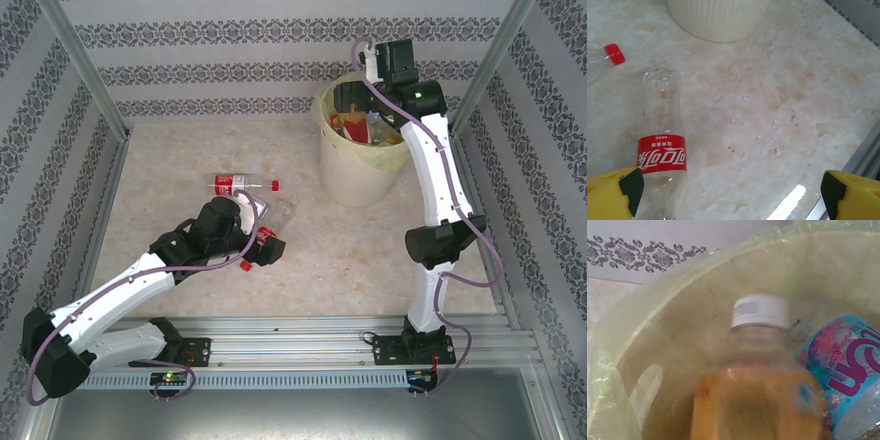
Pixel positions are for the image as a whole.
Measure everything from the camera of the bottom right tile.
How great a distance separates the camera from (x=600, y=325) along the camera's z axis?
18.5 cm

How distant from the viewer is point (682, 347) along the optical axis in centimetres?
22.5

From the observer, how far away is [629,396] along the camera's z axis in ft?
0.61

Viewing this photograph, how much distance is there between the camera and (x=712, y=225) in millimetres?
427

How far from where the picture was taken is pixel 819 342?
212 mm

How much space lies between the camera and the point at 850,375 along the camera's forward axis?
19.4 centimetres

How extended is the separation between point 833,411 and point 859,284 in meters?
0.09

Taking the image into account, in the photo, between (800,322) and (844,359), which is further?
(800,322)

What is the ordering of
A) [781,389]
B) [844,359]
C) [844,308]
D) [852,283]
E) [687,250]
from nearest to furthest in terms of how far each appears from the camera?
[781,389] < [844,359] < [852,283] < [844,308] < [687,250]

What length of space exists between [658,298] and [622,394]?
0.182 ft

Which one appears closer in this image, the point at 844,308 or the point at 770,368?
the point at 770,368

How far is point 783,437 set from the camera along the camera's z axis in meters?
0.16

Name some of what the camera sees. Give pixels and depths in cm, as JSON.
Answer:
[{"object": "blue label", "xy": [858, 366], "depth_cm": 19.5}, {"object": "white cap", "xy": [760, 312], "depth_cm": 21.5}]

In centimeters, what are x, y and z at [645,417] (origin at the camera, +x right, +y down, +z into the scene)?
(-5.2, 5.2, 20.5)

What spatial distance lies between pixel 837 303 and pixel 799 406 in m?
0.11

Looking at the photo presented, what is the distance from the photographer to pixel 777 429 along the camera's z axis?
16.2 centimetres

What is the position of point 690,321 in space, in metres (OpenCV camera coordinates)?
(-0.027, -0.005, 0.216)

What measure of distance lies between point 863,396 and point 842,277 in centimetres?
8.3
